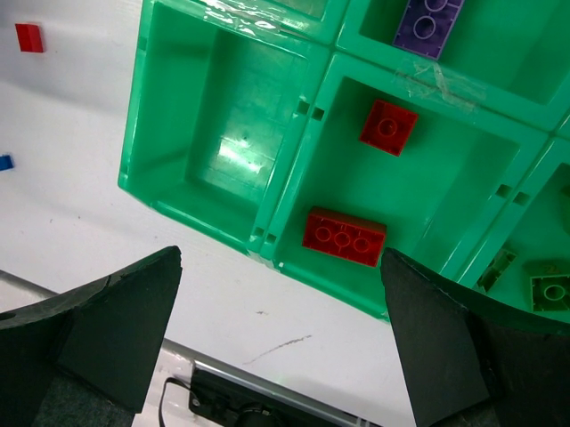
- In a horizontally flipped copy of this photo, which side of the red brick @ 28,36 would the purple brick @ 429,22 be on: left or right?
= left
- Which way would a fan aimed from the purple brick @ 429,22 at the red brick @ 28,36 push the air, right or left as seen by the camera?
= left
